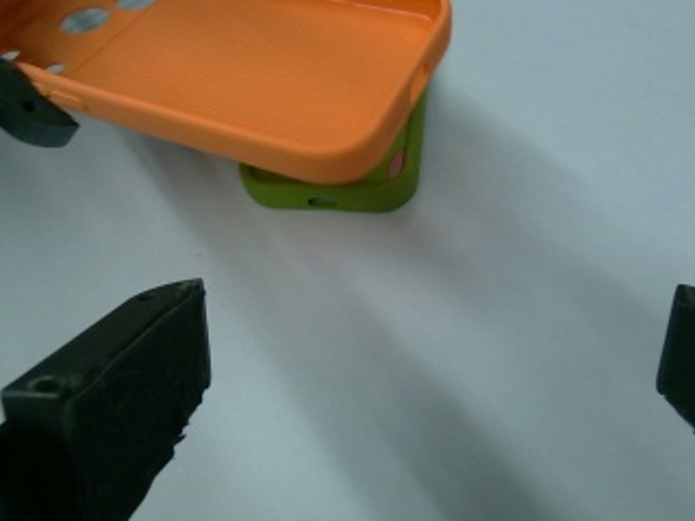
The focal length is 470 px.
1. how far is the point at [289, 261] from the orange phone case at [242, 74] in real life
71 millimetres.
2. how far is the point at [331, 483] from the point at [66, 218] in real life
173 millimetres.
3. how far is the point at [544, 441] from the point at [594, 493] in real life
19 millimetres.
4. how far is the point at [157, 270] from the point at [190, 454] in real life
78 millimetres.
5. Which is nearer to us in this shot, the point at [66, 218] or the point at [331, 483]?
The point at [331, 483].
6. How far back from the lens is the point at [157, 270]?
203 millimetres.
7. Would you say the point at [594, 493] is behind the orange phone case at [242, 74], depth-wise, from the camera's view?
No.
